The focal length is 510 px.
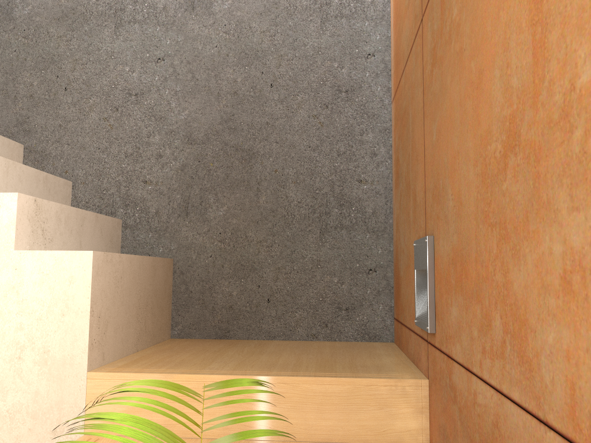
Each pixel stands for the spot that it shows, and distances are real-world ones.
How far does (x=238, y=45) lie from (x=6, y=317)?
1.55 meters

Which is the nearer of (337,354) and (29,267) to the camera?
(29,267)

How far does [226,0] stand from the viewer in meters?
2.46

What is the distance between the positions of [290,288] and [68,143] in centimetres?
126

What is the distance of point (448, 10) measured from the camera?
1.22 meters

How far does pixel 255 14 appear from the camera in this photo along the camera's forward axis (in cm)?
244

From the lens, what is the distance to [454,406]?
1.15 metres

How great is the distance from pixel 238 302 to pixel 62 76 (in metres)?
1.39

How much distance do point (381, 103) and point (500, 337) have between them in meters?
1.69

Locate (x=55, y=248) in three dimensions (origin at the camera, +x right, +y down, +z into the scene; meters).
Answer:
(-0.85, 0.10, 1.81)

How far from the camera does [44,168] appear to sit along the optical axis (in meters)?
2.44

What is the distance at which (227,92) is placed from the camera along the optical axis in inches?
95.1

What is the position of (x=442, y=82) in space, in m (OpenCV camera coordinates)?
(0.37, -0.35, 1.28)

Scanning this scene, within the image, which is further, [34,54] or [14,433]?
[34,54]

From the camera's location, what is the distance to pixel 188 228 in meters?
2.36

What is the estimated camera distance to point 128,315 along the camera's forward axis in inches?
72.1

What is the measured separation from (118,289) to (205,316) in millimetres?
639

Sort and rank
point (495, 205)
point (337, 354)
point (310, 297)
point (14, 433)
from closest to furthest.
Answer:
point (495, 205) < point (14, 433) < point (337, 354) < point (310, 297)

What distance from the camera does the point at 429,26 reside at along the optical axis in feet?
4.78

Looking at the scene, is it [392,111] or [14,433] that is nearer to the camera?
[14,433]

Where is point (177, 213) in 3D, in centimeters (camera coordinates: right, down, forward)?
(-55, -4, 237)

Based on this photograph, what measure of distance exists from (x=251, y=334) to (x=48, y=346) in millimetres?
939

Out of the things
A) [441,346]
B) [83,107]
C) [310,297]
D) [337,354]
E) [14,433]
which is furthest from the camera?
[83,107]
